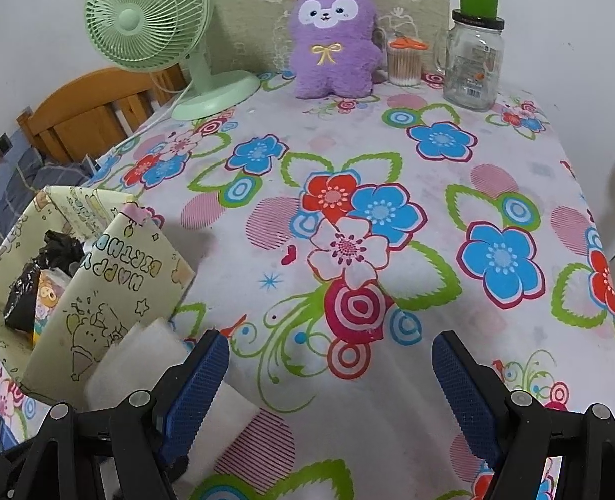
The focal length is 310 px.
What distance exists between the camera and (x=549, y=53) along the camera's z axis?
32.9 centimetres

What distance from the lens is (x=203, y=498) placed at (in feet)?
0.476

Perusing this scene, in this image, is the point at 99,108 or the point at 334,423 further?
the point at 99,108

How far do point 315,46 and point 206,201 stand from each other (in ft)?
0.896

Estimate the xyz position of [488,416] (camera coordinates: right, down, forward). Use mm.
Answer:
(47, 44, 63)

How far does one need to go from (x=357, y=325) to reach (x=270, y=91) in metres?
0.432

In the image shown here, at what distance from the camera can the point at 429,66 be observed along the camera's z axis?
42.6cm

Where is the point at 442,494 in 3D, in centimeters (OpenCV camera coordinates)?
(7.7, 14.5, 12.7)

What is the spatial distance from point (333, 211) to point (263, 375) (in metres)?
0.153

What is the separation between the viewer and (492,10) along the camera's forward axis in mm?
245

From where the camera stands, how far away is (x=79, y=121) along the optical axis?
0.738 meters

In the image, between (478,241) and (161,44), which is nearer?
(478,241)

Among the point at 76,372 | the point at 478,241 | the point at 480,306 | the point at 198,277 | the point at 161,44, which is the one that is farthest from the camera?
the point at 161,44

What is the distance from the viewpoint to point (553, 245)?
21.2cm

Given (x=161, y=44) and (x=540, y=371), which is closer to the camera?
(x=540, y=371)

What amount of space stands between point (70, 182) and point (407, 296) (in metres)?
1.056

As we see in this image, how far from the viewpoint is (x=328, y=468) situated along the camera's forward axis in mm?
152

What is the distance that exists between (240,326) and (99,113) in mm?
880

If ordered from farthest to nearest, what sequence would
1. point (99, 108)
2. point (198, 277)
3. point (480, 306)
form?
point (99, 108), point (198, 277), point (480, 306)

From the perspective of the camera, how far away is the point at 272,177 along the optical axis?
321 millimetres

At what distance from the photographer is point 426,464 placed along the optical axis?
5.56 inches

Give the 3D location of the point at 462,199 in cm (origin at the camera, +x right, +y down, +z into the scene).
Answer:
(14.4, -4.7, 26.0)

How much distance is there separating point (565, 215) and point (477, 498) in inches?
10.54
